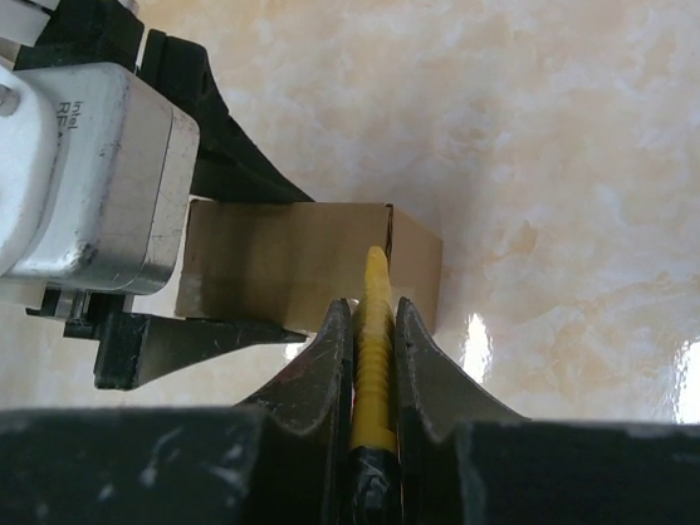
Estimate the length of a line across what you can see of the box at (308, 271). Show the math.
Physical span ≈ 5.8 cm
Edge pixels: (308, 331), (310, 204)
Apparent span = √((310 - 308)² + (331 - 204)²) = 127 px
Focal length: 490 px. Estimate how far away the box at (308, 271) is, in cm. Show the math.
Distance from the camera = focal length · physical span / apparent span = 490 · 5.8 / 127 = 22.4 cm
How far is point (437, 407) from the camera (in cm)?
7.6
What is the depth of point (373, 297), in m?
0.144
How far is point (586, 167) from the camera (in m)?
0.292
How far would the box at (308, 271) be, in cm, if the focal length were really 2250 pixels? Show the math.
Distance from the camera = focal length · physical span / apparent span = 2250 · 5.8 / 127 = 102.8 cm
